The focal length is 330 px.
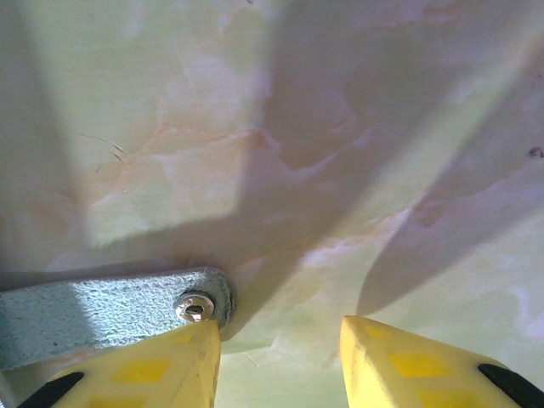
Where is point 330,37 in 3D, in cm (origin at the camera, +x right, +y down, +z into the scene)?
(1.3, -3.7, 7.4)

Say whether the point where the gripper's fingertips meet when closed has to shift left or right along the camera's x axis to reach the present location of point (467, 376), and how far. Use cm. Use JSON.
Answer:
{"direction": "right", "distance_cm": 3.3}

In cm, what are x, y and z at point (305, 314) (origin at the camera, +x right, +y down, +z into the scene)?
(0.9, 3.1, 9.5)

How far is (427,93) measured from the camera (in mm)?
79

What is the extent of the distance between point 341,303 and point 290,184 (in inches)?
1.50

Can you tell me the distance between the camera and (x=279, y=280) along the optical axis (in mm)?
91

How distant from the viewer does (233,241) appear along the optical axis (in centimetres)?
8.7

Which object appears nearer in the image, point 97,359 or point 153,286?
point 97,359

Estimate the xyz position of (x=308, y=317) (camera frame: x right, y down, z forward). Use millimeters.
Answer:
(10, 32, 95)

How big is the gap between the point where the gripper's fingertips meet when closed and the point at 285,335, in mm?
4

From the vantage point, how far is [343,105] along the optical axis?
7.9cm

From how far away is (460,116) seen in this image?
0.08 meters

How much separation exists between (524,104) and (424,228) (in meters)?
0.04

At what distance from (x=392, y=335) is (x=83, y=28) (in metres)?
0.10

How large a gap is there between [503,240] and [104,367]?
104 millimetres

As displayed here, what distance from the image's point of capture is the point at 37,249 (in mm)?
84

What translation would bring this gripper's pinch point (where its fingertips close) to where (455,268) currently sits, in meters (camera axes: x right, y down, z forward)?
(0.050, -0.018, 0.001)

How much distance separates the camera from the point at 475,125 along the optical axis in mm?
82

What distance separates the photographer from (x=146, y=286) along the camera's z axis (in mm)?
89

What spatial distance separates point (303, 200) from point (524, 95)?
60 millimetres

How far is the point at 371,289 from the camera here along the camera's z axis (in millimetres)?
94

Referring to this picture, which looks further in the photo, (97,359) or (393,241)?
(393,241)

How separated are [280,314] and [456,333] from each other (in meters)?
0.06
